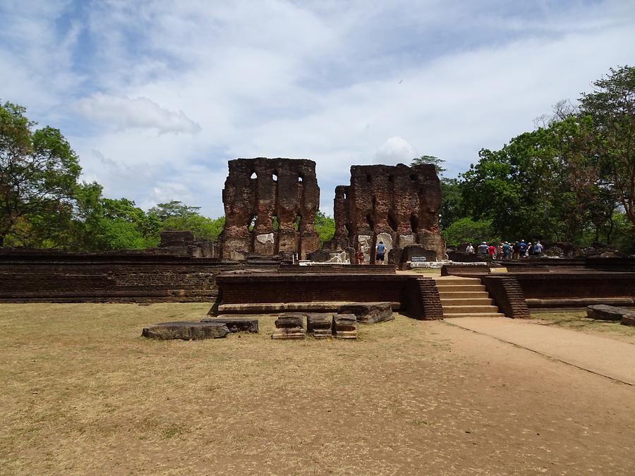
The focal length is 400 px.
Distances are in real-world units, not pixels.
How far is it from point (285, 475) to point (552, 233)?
30993 mm

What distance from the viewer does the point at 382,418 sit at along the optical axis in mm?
3078

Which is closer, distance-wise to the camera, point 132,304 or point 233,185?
point 132,304

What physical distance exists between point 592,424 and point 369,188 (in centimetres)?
2551

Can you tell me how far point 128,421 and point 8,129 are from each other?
23530 mm

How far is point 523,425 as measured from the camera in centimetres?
298

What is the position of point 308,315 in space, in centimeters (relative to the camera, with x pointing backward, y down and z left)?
(-646, 126, 14)

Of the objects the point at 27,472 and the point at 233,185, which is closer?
the point at 27,472

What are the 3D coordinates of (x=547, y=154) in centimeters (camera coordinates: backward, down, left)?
(-2617, -548, -1512)

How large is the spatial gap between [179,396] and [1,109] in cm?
2415

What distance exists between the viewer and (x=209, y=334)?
588 cm

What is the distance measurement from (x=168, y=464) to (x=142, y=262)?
9650mm

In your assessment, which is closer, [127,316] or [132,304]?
[127,316]

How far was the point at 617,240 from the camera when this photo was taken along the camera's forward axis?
94.4 ft

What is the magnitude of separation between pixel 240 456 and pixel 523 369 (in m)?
3.41

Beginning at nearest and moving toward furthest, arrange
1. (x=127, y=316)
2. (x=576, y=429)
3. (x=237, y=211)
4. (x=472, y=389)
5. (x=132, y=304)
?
(x=576, y=429) → (x=472, y=389) → (x=127, y=316) → (x=132, y=304) → (x=237, y=211)

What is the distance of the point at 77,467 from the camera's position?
2334mm

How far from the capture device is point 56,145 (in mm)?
21953

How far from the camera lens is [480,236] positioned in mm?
35844

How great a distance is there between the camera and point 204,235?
163 ft

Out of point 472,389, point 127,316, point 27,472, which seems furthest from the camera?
point 127,316

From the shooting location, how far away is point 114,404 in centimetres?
330

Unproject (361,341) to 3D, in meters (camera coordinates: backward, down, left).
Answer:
(-5.79, 1.51, -0.64)
